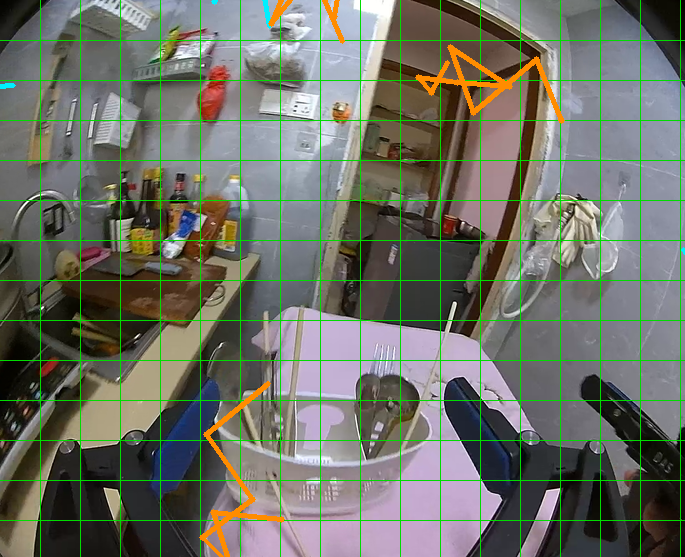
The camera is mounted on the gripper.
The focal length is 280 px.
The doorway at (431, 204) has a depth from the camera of 2058 mm.
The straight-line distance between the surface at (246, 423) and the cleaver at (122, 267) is 591 mm.
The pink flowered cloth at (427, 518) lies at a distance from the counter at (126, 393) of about 428 mm.
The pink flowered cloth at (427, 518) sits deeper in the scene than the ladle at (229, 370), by 32 mm.
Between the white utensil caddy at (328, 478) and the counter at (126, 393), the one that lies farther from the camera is the counter.
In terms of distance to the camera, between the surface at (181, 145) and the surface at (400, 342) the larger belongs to the surface at (181, 145).
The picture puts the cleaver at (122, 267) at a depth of 529 mm.
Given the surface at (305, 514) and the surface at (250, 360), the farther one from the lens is the surface at (250, 360).
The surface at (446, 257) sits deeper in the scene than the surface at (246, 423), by 1150 mm.
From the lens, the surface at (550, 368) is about 766 mm away.
